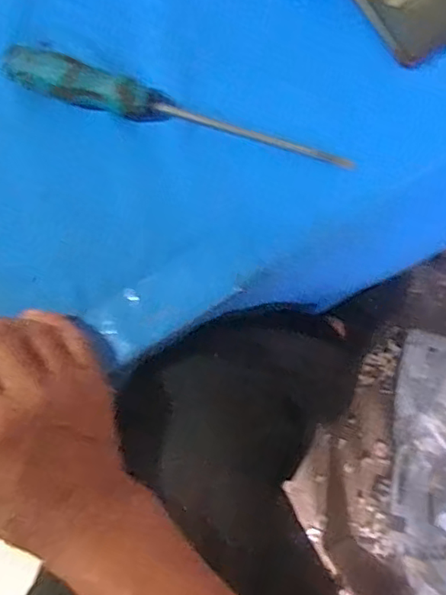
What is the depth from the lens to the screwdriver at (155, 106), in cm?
42.1
